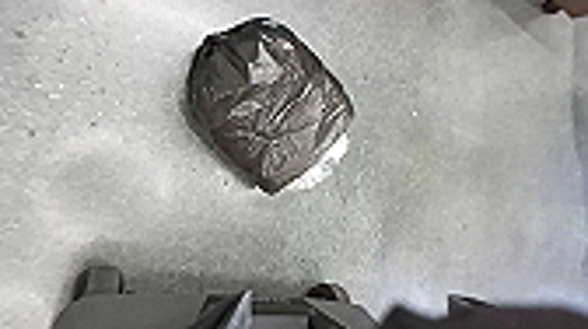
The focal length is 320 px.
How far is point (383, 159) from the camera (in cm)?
107.1
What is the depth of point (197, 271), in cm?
75.8
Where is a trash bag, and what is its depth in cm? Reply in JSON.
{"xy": [271, 106], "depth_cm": 63.9}
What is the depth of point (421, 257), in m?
1.209
